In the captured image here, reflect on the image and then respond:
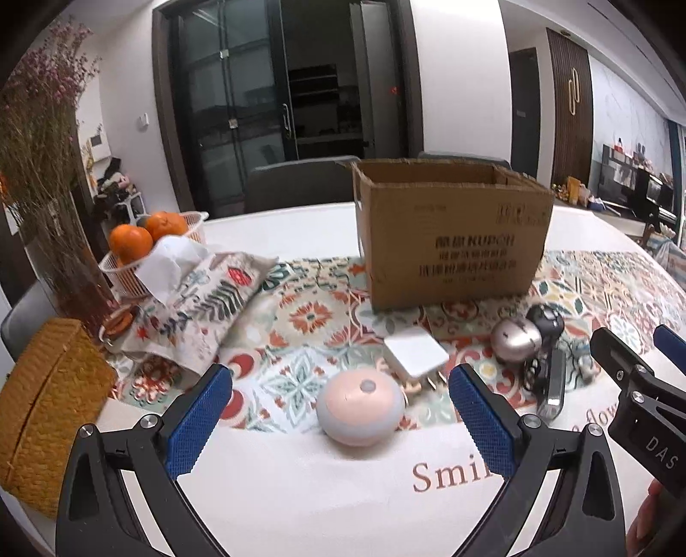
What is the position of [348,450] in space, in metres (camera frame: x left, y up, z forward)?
(-0.007, -0.124, 0.180)

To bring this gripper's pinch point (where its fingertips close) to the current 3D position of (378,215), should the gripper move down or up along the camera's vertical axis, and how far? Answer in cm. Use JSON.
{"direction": "up", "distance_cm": 10.4}

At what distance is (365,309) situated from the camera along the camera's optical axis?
1.029ft

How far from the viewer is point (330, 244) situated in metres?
0.467

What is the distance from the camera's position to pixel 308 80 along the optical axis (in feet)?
5.447

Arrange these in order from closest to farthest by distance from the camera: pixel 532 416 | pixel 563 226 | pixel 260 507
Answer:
1. pixel 532 416
2. pixel 260 507
3. pixel 563 226

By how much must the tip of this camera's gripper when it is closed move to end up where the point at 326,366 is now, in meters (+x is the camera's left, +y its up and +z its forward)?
(0.013, -0.039, 0.121)

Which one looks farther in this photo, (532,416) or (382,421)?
(382,421)

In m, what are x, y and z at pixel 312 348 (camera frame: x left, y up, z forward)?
(0.029, -0.060, 0.270)

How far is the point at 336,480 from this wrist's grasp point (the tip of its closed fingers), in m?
0.109

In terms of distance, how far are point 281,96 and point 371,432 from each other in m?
1.598

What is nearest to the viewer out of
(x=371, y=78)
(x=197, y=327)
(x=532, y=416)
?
(x=532, y=416)

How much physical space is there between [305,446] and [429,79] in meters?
1.574

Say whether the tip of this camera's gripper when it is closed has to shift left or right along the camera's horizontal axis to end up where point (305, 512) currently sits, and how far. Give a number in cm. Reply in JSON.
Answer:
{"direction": "left", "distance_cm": 2.5}

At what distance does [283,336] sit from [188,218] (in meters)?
0.429

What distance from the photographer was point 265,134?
51.60 inches

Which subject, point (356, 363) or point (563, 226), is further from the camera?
point (563, 226)

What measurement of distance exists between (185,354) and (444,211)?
285 mm

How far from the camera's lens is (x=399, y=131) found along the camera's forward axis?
136.8 cm

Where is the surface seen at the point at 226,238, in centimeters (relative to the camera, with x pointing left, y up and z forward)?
(26.1, 12.2, 55.7)

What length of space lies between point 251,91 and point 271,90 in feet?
0.390

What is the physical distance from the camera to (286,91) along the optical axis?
114.6 centimetres

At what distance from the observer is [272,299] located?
0.348 meters

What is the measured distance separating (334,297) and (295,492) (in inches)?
9.30

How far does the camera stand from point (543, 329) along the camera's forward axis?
222 millimetres

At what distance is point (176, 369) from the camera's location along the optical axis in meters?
0.256

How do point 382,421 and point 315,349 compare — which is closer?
point 382,421
